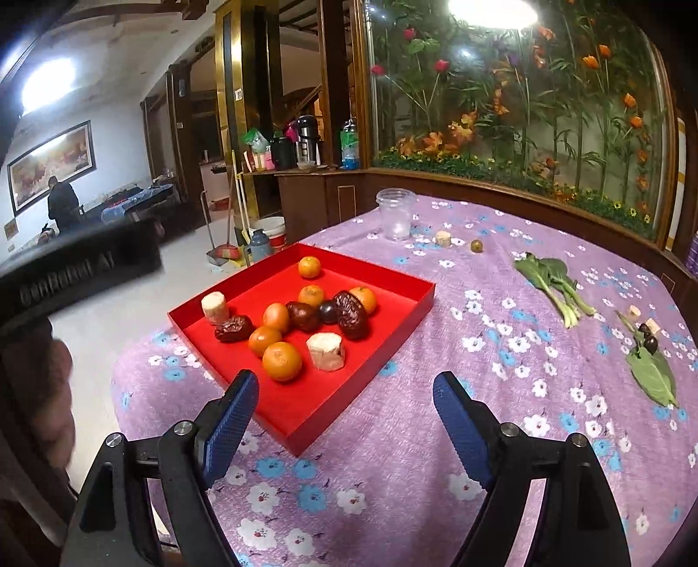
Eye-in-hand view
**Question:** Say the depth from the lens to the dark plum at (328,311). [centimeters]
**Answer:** 29cm

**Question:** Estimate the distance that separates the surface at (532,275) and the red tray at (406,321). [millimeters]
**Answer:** 261mm

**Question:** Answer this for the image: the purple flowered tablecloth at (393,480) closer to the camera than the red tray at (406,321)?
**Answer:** yes

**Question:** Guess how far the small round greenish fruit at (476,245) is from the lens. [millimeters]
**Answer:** 437mm

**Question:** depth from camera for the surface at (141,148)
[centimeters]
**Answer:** 307cm

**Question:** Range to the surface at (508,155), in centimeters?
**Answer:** 102cm

